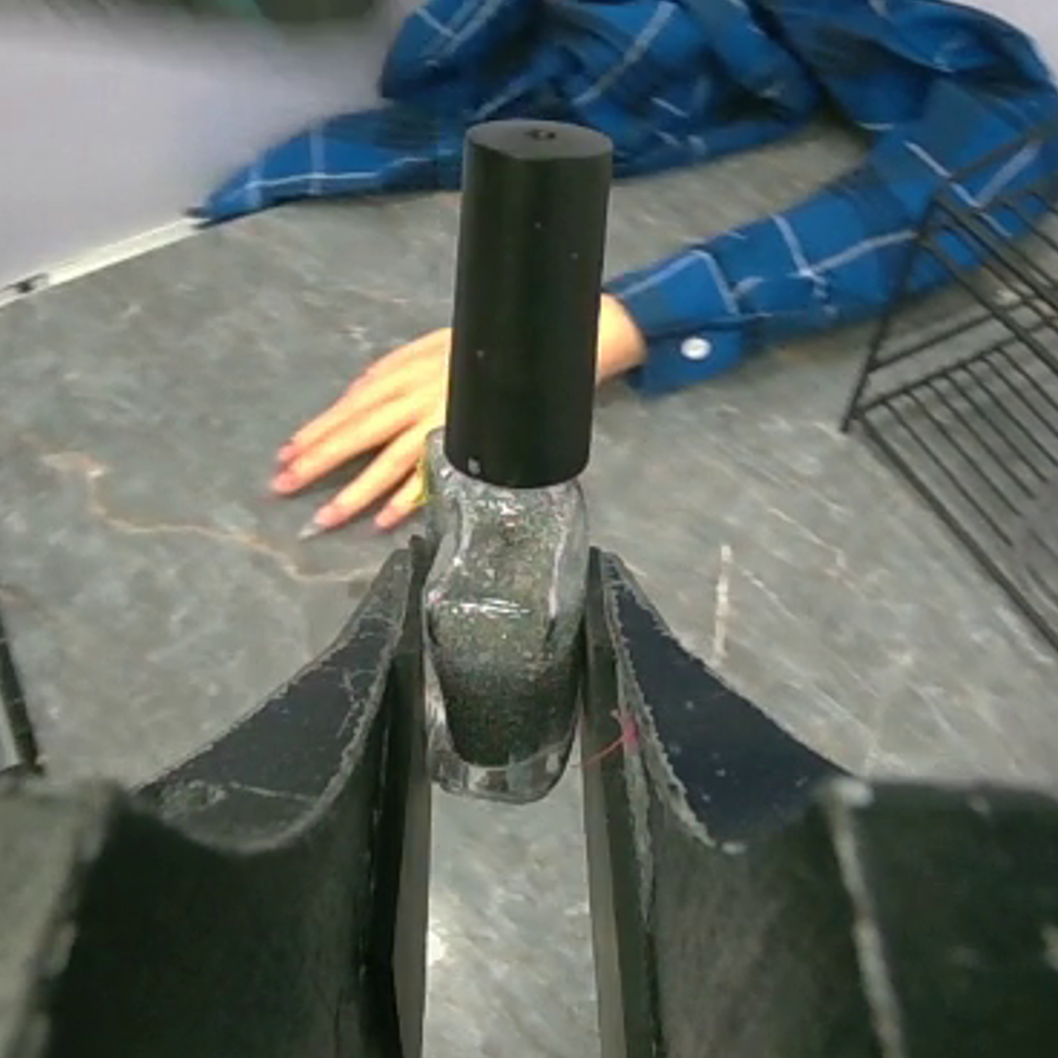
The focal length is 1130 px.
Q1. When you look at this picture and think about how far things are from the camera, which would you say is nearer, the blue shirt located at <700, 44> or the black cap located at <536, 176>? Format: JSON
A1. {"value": "black cap"}

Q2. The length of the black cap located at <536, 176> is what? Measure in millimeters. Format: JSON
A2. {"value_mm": 37}

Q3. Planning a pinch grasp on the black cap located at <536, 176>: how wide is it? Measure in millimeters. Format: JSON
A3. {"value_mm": 15}

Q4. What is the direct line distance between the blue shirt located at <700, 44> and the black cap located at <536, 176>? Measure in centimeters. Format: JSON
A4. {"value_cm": 63.4}

